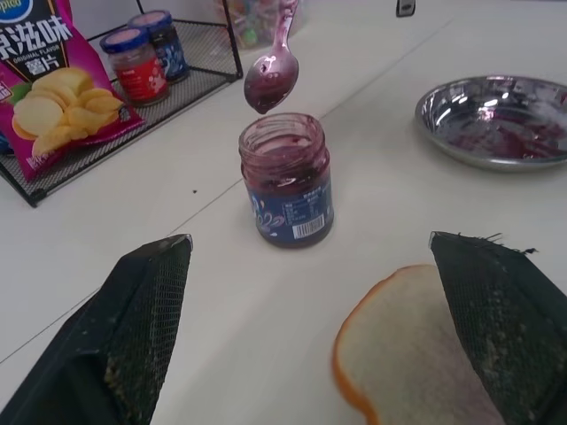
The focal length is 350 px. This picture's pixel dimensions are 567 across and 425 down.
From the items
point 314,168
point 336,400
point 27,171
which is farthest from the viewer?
point 27,171

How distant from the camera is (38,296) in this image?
259mm

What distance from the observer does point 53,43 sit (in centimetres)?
32.4

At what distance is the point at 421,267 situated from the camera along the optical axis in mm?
214

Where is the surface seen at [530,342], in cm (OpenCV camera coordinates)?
(4.4, 2.3, 6.1)

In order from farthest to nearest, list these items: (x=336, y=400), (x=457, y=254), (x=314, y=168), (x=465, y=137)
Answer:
(x=465, y=137), (x=314, y=168), (x=336, y=400), (x=457, y=254)

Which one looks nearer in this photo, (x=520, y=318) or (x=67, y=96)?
(x=520, y=318)

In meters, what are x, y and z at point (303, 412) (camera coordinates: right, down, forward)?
(0.011, 0.101, 0.178)

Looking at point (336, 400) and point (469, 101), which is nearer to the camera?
point (336, 400)

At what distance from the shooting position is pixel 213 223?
0.289m

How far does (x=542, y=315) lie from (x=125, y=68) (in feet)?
1.574

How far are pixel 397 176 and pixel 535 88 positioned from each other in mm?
152

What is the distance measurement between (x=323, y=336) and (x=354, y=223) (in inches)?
3.67

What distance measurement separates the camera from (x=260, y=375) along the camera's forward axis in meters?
0.194

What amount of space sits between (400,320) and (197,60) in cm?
51.8

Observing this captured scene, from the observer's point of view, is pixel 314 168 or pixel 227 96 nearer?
pixel 314 168

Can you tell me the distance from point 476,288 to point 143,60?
0.462m

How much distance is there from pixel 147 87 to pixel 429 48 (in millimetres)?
380

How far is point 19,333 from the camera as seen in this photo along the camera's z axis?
9.37 inches

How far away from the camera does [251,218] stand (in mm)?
286

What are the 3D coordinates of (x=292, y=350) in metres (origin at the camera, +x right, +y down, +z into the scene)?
(0.006, 0.078, 0.202)

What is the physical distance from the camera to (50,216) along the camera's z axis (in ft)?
1.077

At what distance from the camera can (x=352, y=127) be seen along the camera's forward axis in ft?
1.186
